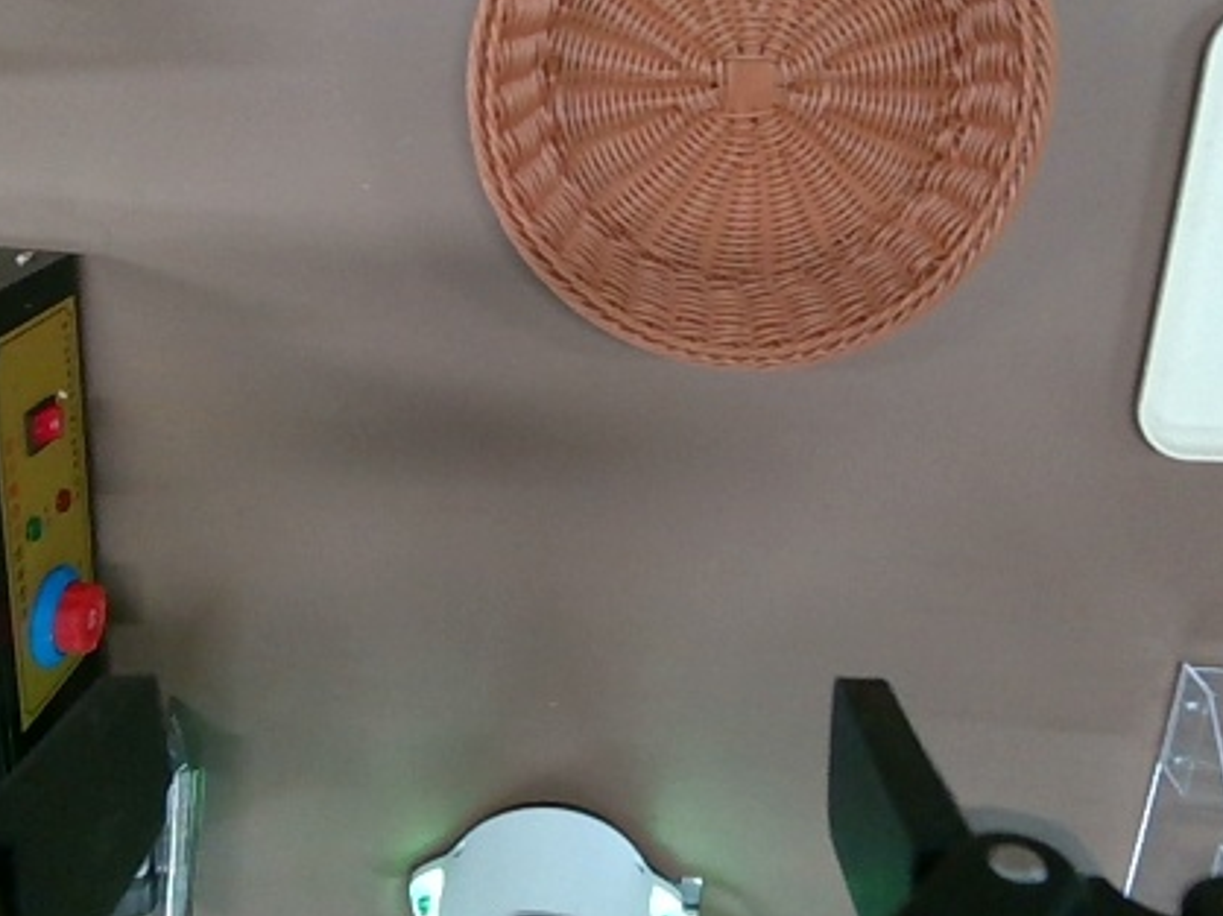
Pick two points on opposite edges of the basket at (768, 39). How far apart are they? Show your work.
Actual size ≈ 29.0 cm
Opposite edges: (471, 52), (1052, 90)
Size in the image = √((1052 - 471)² + (90 - 52)²) = 582 px
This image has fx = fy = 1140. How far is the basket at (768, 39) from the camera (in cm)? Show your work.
Distance from the camera = focal length · actual size / size in the image = 1140 · 29.0 / 582 = 56.8 cm
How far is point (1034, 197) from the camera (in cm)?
63.5
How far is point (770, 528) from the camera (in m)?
0.70
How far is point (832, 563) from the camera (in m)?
0.71
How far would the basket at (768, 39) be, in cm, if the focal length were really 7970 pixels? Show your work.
Distance from the camera = focal length · actual size / size in the image = 7970 · 29.0 / 582 = 397.1 cm
